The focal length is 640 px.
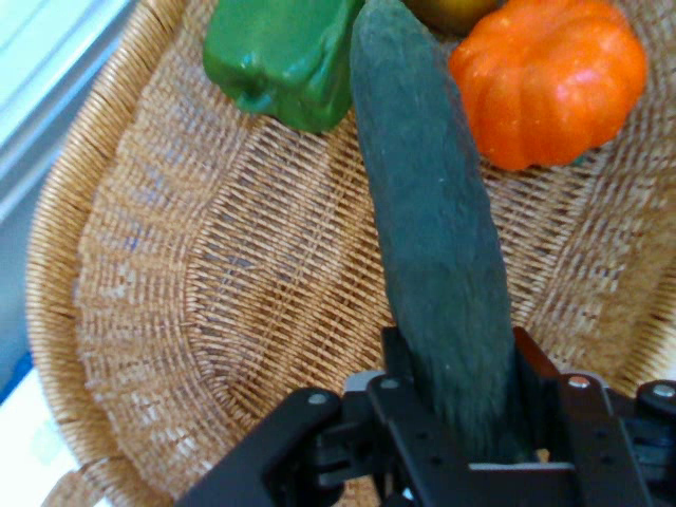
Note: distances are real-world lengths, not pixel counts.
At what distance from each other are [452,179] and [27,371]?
310mm

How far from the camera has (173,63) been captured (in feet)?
1.091

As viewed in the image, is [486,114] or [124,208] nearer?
[486,114]

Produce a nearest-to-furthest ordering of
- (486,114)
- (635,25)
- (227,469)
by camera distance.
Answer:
(227,469) → (486,114) → (635,25)

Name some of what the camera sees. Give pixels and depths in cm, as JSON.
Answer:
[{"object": "green bell pepper", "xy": [279, 52], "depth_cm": 29.4}, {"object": "small orange pumpkin", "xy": [550, 79], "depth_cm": 26.3}, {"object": "long dark green cucumber", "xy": [438, 243], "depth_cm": 16.2}]

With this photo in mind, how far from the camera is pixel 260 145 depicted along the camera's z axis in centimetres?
35.3

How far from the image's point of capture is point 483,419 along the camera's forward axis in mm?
152

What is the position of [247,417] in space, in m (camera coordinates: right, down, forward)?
(-0.046, 0.084, 0.324)

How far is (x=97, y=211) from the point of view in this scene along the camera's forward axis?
0.319m

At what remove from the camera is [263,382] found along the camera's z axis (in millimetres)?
330

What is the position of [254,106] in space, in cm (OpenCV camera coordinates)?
(-4.2, -7.4, 32.1)

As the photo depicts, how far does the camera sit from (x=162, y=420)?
30.7 centimetres

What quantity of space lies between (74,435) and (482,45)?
24.7 cm

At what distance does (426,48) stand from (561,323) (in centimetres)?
17.1

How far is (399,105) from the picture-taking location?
0.173 metres

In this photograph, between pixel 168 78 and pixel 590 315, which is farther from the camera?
pixel 168 78

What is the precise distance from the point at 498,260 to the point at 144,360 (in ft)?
0.693

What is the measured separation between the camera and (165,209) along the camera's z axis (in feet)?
1.110
